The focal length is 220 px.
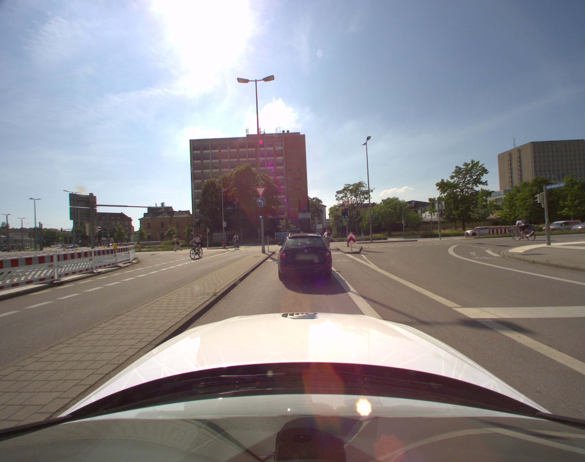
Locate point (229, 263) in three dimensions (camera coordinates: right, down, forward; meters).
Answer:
(-3.49, 1.71, 11.34)

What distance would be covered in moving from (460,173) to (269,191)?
43.5 meters

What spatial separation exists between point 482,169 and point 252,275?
54905mm

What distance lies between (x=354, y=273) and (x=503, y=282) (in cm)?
404

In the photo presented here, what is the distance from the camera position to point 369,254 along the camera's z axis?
13.3m

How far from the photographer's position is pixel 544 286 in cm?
554

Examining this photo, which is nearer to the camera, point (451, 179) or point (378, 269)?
point (378, 269)

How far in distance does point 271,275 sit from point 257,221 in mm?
47136

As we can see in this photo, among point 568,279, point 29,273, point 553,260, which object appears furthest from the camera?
point 29,273

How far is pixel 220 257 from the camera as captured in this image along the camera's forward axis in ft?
50.7

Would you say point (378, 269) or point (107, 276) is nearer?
point (378, 269)

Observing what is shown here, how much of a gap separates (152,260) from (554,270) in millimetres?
21393

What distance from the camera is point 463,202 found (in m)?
43.3

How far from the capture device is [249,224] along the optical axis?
52.6m

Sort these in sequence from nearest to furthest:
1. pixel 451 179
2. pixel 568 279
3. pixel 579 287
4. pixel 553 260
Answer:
pixel 579 287
pixel 568 279
pixel 553 260
pixel 451 179

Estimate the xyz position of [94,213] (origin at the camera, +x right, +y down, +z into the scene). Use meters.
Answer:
(-19.32, -1.57, 20.96)

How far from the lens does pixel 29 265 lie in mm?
7273

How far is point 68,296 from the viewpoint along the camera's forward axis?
6.21m

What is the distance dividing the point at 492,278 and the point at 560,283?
1.31 m

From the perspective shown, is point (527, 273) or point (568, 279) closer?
point (568, 279)

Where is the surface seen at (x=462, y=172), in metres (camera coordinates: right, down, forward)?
(37.28, -12.64, 49.26)

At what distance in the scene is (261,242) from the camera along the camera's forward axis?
49114 millimetres

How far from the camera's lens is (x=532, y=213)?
47821 mm
